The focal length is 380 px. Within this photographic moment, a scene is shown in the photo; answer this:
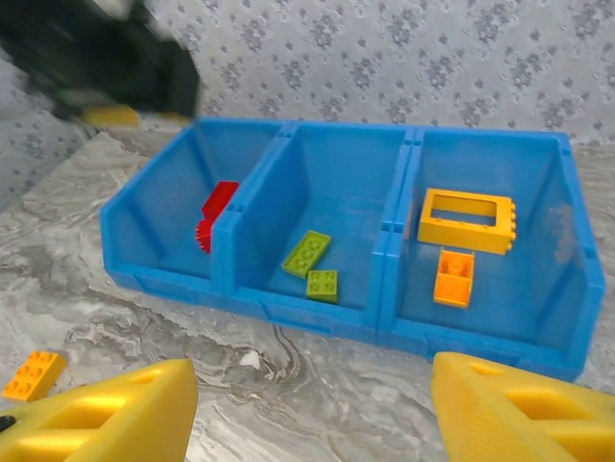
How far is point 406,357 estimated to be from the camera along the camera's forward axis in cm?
35.5

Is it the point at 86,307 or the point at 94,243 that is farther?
the point at 94,243

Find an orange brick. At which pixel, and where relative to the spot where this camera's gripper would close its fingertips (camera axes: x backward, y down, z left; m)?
(454, 276), offset (-0.264, 0.008, -0.138)

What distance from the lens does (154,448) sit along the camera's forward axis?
71mm

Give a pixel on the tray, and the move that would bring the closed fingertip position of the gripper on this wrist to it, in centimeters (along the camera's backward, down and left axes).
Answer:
(325, 316), offset (-24.2, 4.0, -1.4)

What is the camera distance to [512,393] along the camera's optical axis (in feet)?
0.23

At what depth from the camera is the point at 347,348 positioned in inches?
14.52

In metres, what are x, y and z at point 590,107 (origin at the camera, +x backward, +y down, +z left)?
(-0.536, -0.179, -0.406)

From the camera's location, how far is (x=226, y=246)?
35.0cm

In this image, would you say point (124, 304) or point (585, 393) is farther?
point (124, 304)

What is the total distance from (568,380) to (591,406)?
0.911 ft

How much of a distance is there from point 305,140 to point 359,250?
15.6 cm

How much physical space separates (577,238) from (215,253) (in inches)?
11.98

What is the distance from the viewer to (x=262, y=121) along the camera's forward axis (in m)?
0.49

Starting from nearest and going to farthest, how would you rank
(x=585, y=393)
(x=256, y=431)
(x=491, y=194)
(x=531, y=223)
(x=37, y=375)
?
(x=585, y=393), (x=256, y=431), (x=37, y=375), (x=531, y=223), (x=491, y=194)

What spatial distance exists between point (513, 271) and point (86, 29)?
429 mm

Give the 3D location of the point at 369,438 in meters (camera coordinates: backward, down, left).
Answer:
(-0.309, 0.171, -0.050)

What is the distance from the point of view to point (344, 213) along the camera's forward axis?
503 mm

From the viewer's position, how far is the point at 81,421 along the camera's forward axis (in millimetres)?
71
